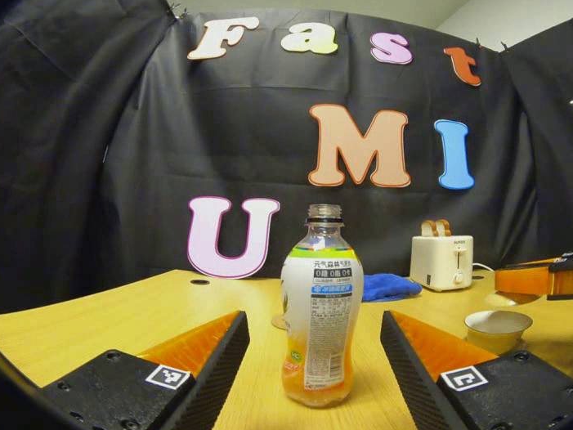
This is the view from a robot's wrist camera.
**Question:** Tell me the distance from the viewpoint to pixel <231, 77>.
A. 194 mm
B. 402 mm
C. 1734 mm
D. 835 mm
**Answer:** D. 835 mm

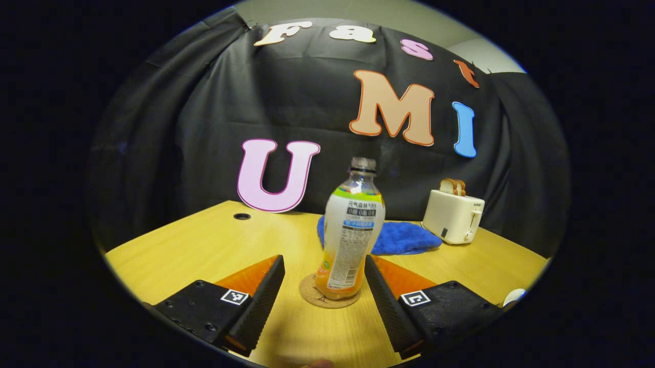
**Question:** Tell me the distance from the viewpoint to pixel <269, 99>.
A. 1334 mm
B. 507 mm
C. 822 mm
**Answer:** B. 507 mm

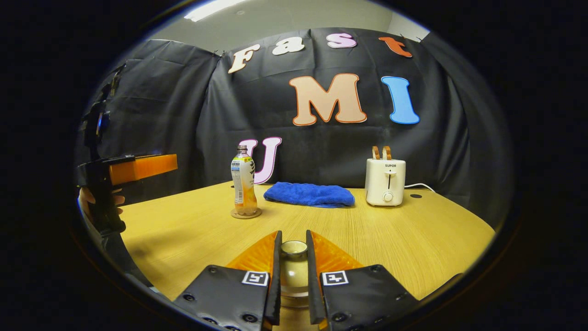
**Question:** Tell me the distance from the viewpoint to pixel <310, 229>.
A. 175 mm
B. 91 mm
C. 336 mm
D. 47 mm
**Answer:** C. 336 mm

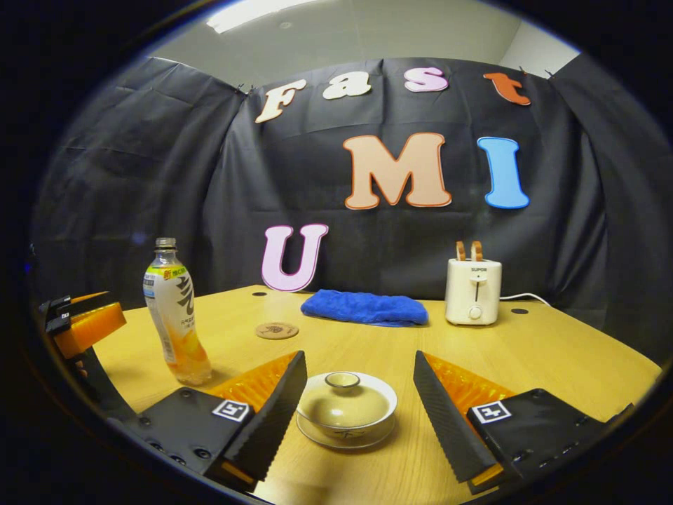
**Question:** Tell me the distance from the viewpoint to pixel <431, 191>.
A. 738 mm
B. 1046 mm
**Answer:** A. 738 mm

